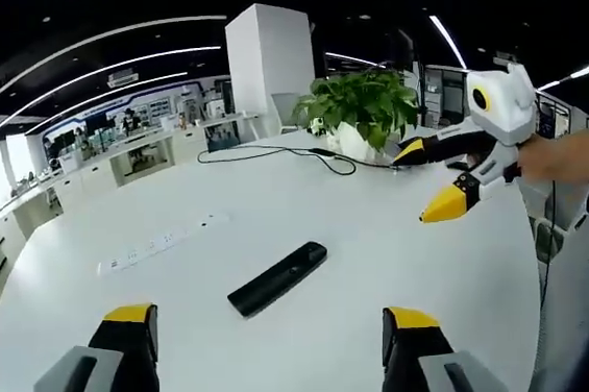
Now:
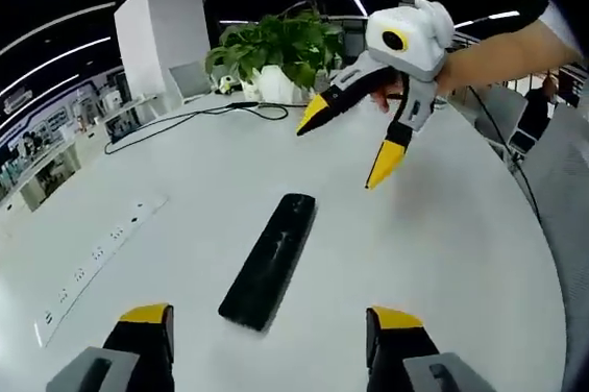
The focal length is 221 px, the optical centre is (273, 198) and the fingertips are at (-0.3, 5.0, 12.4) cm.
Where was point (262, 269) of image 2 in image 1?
[266, 285]
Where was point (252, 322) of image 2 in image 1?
[244, 310]
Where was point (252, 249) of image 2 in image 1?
[266, 270]
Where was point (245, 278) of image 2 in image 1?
[254, 285]
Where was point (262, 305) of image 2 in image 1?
[255, 303]
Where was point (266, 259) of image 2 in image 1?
[272, 279]
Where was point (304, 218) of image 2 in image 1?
[313, 262]
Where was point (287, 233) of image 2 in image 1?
[296, 268]
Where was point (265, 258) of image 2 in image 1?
[271, 279]
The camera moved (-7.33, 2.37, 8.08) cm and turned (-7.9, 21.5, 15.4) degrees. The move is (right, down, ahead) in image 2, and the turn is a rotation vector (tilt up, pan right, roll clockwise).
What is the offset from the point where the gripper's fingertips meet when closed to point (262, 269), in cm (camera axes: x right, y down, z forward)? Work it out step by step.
Same point in image 1: (266, 285)
Lens distortion: small
Corrected for the turn = (266, 285) rotated by (7.9, -21.5, -15.4) degrees = (202, 266)
Parallax in x = 202 − 262 = -60 px
Pixels from centre = 202 − 273 = -71 px
Depth = (focal length × move right − pixels from centre × move ahead) / parallax = (221 × (-7.33) − (-71) × 8.08) / (-60) = (-1619.93 − (-573.68)) / (-60) = -1046.25 / (-60) = 17.4 cm
Right of the camera ≈ -0.9 cm
Down from the camera ≈ 5.8 cm
Offset = (right, down, depth) − fingertips = (-0.9, 5.8, 17.4) − (-0.3, 5.0, 12.4) = (-0.6, 0.8, 5.0) cm
Would closing now pinch that exact spot? no
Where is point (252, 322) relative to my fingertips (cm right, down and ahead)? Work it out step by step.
Same point in image 1: (244, 310)
Lens distortion: significant, but it mostly cancels in the depth
Corrected for the turn = (244, 310) rotated by (7.9, -21.5, -15.4) degrees = (187, 298)
Parallax in x = 187 − 252 = -65 px
Pixels from centre = 187 − 273 = -86 px
Depth = (focal length × move right − pixels from centre × move ahead) / parallax = (221 × (-7.33) − (-86) × 8.08) / (-65) = (-1619.93 − (-694.88)) / (-65) = -925.05 / (-65) = 14.2 cm
Right of the camera ≈ -1.5 cm
Down from the camera ≈ 9.0 cm
Offset = (right, down, depth) − fingertips = (-1.5, 9.0, 14.2) − (-0.3, 5.0, 12.4) = (-1.2, 4.0, 1.8) cm
Would closing now pinch that exact spot? no
